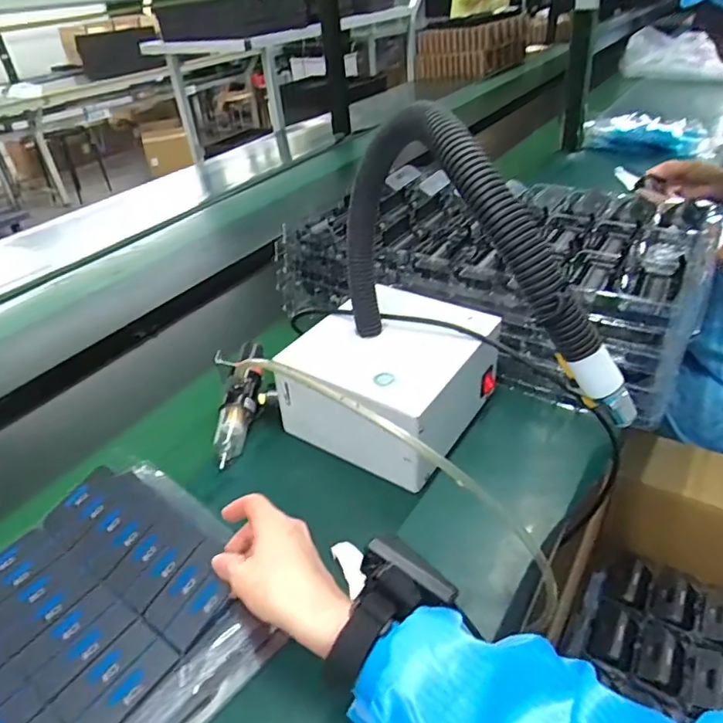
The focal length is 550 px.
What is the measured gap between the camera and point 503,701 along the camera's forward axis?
0.31 meters

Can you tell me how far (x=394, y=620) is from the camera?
35.4cm

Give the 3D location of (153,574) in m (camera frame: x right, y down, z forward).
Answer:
(-0.170, 0.174, 0.449)

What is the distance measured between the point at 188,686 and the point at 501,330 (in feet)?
1.48

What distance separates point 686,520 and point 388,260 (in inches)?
22.12

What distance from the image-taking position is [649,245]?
669 mm

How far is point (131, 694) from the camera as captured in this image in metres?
0.38

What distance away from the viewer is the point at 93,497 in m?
0.51

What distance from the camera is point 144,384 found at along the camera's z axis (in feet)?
2.51

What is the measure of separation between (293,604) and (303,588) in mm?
12

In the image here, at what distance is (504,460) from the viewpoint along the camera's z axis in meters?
0.57

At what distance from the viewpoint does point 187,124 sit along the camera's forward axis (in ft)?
7.45

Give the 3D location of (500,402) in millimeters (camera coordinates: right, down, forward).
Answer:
(165, 49, 653)

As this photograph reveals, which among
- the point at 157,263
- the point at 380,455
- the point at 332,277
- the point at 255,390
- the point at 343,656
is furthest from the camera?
the point at 157,263

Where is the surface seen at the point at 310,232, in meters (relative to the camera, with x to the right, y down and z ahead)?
(-0.070, -0.176, 0.750)

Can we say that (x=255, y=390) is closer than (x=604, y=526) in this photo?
Yes

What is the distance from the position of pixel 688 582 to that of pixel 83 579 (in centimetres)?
76.8

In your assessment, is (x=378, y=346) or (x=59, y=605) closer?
(x=59, y=605)

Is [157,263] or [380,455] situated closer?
[380,455]

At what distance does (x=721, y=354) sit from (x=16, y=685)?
3.205 ft

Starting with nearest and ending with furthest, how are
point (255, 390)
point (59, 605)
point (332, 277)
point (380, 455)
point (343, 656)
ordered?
point (343, 656), point (59, 605), point (380, 455), point (255, 390), point (332, 277)

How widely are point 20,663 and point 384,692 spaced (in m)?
0.28

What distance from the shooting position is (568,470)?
542 millimetres
